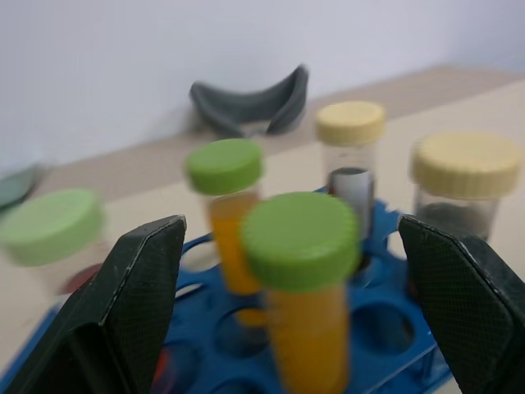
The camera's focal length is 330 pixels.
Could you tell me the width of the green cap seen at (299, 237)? 3.3 centimeters
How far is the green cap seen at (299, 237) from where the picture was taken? 8.9 centimeters
